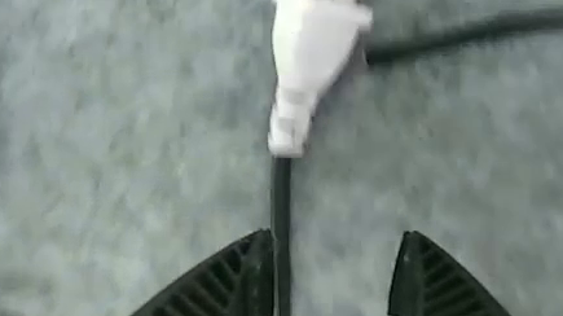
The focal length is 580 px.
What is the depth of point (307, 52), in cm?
15.0
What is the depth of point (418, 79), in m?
0.147
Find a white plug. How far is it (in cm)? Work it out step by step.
Position in the image: (319, 25)
Edge pixels: (272, 37), (356, 40)
Span in pixels = √((356 - 272)² + (40 - 37)²) = 84 px
True span ≈ 2.1 cm
Distance = focal length · true span / span in pixels = 580 · 2.1 / 84 = 14.5 cm
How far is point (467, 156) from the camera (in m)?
0.145
